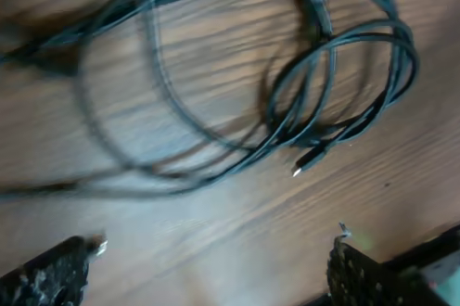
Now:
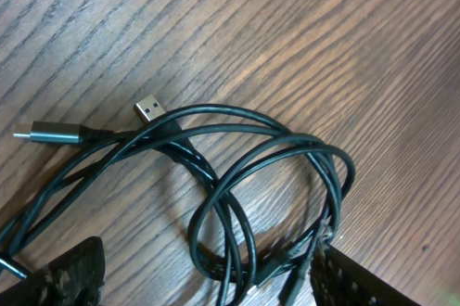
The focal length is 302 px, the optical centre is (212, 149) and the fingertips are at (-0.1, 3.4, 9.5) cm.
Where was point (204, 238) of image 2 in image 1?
[283, 89]
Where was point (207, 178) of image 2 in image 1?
[324, 30]
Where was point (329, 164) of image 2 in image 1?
[404, 63]
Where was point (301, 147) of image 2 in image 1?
[396, 38]
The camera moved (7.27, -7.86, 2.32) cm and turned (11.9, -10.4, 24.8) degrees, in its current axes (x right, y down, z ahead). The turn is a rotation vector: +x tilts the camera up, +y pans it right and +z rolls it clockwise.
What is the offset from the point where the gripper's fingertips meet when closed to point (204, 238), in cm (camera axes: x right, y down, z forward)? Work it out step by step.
In image 1: (283, 89)
Lens distortion: small
Without the rotation = (283, 89) rotated by (-11.9, 10.4, -24.8) degrees = (320, 113)
Shift in y = 113 - 238 = -125 px
Pixels from centre = 113 - 149 = -36 px
Depth = (focal length × move down - pixels from centre × move ahead) / shift = (302 × (-7.86) - (-36) × 2.32) / (-125) = (-2373.72 - (-83.52)) / (-125) = -2290.2 / (-125) = 18.3 cm
Right of the camera = (x - centre x) × depth / focal length = (204 - 212) × 18.3 / 302 = -0.5 cm
Down from the camera = (y - centre y) × depth / focal length = (238 - 149) × 18.3 / 302 = 5.4 cm
From the fingertips = (right, down, depth) - fingertips = (-0.5, 5.4, 18.3) - (-0.1, 3.4, 9.5) = (-0.4, 2.0, 8.8) cm
If I closed now, would that point be between the fingertips? no
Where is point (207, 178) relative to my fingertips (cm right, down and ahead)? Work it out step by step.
In image 1: (324, 30)
Lens distortion: small
Without the rotation = (324, 30) rotated by (-11.9, 10.4, -24.8) degrees = (330, 44)
Shift in y = 44 - 178 = -134 px
Pixels from centre = 44 - 149 = -105 px
Depth = (focal length × move down - pixels from centre × move ahead) / shift = (302 × (-7.86) - (-105) × 2.32) / (-134) = (-2373.72 - (-243.6)) / (-134) = -2130.12 / (-134) = 15.9 cm
Right of the camera = (x - centre x) × depth / focal length = (207 - 212) × 15.9 / 302 = -0.3 cm
Down from the camera = (y - centre y) × depth / focal length = (178 - 149) × 15.9 / 302 = 1.5 cm
From the fingertips = (right, down, depth) - fingertips = (-0.3, 1.5, 15.9) - (-0.1, 3.4, 9.5) = (-0.2, -1.9, 6.4) cm
If I closed now, would that point be between the fingertips? no
